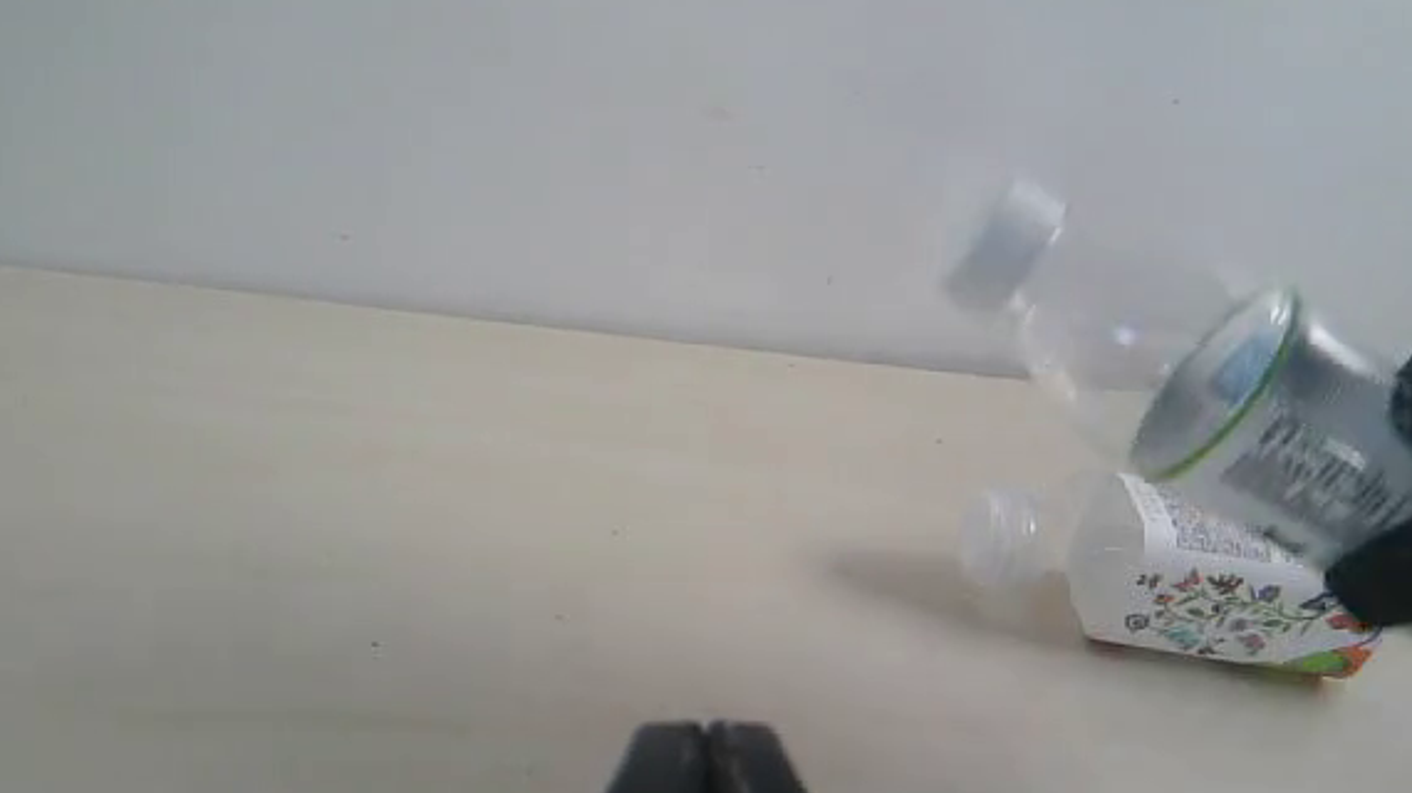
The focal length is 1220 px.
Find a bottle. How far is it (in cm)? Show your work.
Pixel: (1163, 578)
Edges: (970, 512), (1379, 641)
Size in pixels = sqrt((1379 - 970)^2 + (641 - 512)^2) = 429 px
Actual size ≈ 17.0 cm
Distance = focal length * actual size / size in pixels = 1220 * 17.0 / 429 = 48.3 cm
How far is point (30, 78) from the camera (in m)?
0.529
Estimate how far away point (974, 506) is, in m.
0.520
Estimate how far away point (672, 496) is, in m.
0.539
